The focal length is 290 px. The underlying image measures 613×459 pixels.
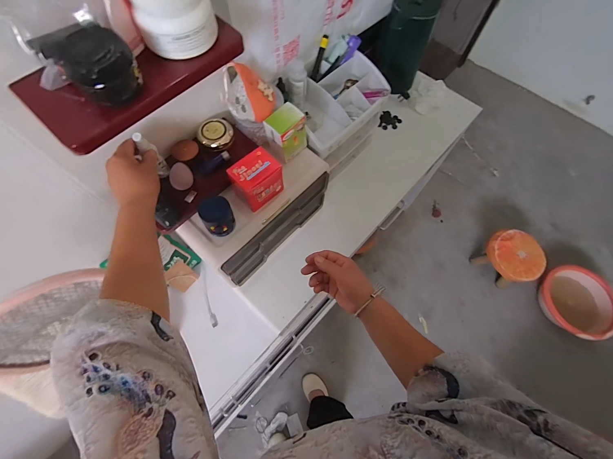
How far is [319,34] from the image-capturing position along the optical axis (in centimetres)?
67.2

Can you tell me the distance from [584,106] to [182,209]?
2539 mm

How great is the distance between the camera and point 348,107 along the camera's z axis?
0.737m

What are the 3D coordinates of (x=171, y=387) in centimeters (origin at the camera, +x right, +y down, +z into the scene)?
(-12.4, 14.5, 26.4)

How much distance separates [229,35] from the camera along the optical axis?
384 mm

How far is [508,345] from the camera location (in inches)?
52.55

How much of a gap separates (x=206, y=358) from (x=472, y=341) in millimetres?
1161

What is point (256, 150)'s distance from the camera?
548mm

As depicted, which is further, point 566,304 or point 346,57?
point 566,304

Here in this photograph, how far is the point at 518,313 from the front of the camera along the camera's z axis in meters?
1.393

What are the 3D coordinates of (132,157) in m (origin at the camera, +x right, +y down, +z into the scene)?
(-0.270, -0.112, 0.446)

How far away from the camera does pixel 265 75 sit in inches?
23.46

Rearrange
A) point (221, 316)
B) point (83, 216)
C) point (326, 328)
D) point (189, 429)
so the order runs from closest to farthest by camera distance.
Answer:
point (189, 429) → point (83, 216) → point (221, 316) → point (326, 328)

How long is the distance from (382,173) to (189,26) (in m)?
0.854

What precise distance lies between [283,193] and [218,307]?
0.453 meters

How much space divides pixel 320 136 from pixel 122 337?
59.5 cm

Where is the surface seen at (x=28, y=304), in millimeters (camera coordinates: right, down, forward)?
(-385, 104, 400)

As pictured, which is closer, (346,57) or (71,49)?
(71,49)

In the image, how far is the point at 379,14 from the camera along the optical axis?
0.809 m

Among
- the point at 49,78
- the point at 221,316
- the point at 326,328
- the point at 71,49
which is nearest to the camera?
the point at 71,49

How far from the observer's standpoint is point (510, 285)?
1.381 meters

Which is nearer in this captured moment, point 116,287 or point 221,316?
point 116,287

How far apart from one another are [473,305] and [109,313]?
148.7cm
